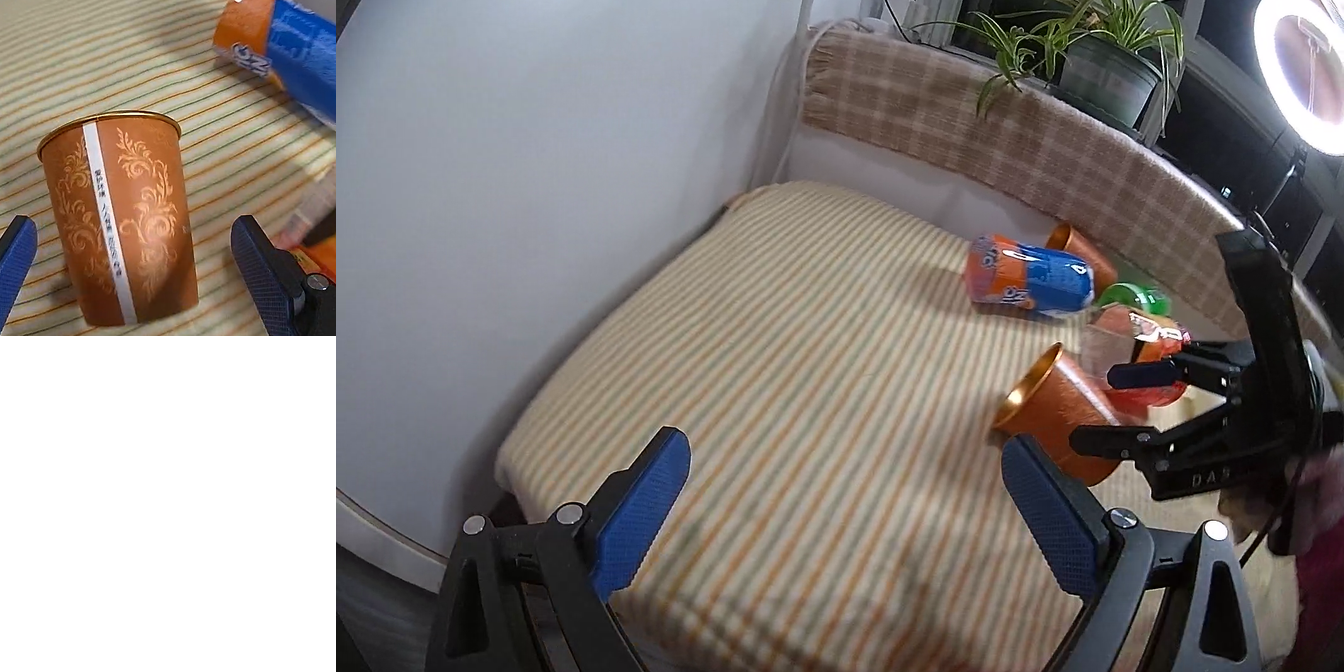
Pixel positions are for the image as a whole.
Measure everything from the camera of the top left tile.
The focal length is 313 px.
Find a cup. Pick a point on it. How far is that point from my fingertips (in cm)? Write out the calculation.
Where the fingertips would meet: at (137, 222), depth ≈ 12.9 cm
Cup: at (122, 220), depth ≈ 11.1 cm
Forward = object depth − fingertip depth = 11.1 − 12.9 = -1.8 cm
Right of the fingertips ≈ -0.6 cm
Down from the fingertips ≈ -0.6 cm
Straight-line distance = √(forward² + right² + down²) = √((-1.8)² + (-0.6)² + (-0.6)²) = 2.0 cm
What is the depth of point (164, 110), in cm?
20.2
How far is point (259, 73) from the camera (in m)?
0.190
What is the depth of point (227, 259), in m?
0.157
